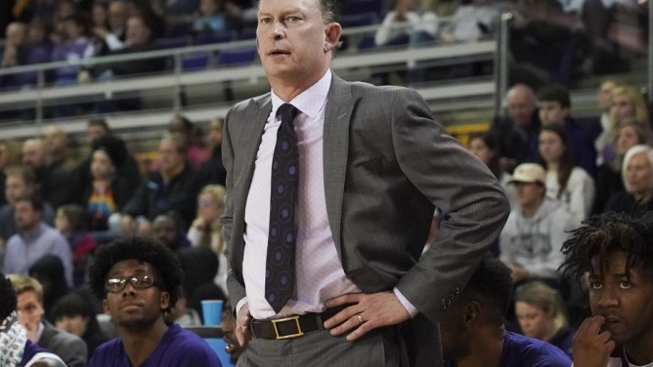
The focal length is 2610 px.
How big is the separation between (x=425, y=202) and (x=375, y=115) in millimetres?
335

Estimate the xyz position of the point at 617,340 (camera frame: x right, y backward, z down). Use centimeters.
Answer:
(81, -726, 44)

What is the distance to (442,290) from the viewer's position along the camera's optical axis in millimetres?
6622

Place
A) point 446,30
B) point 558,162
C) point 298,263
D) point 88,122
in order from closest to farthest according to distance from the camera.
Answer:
point 298,263, point 558,162, point 446,30, point 88,122

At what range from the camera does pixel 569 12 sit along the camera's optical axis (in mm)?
18303

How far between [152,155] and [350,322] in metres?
18.6

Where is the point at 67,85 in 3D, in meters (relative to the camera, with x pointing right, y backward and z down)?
(-2.68, -27.00, -1.02)

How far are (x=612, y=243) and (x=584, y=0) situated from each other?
11163mm

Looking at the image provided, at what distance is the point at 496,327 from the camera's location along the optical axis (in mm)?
8502

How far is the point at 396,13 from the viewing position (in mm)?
22361

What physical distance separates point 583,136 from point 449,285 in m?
10.5

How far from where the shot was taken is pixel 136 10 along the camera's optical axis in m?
26.6

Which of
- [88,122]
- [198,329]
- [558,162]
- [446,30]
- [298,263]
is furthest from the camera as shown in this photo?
[88,122]

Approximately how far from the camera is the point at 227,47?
23654 mm

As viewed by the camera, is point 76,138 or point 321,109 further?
point 76,138

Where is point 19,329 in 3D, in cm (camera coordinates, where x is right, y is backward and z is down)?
(-122, -1036, 58)

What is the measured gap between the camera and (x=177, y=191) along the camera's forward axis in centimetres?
2101

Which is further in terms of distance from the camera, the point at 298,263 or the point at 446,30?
the point at 446,30

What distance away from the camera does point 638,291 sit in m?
7.27

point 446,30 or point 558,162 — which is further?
point 446,30

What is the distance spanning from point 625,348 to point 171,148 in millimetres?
13947

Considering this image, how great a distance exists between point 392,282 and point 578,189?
9.55 metres

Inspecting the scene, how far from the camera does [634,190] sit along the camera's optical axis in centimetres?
1513
